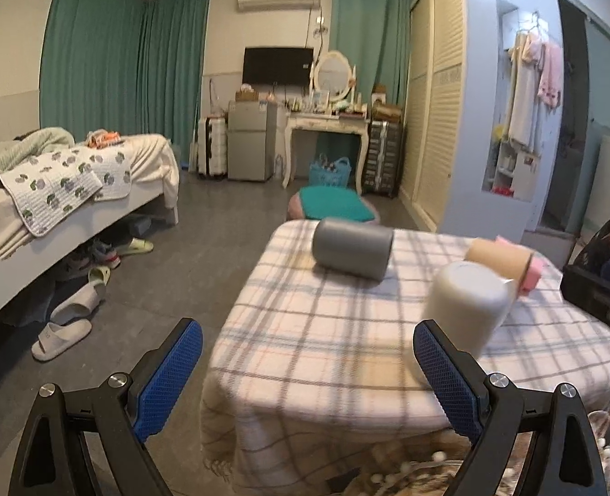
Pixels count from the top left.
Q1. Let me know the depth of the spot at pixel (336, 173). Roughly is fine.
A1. about 206 centimetres

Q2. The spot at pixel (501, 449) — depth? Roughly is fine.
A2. about 4 centimetres

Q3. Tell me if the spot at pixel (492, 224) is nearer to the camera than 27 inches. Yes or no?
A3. no

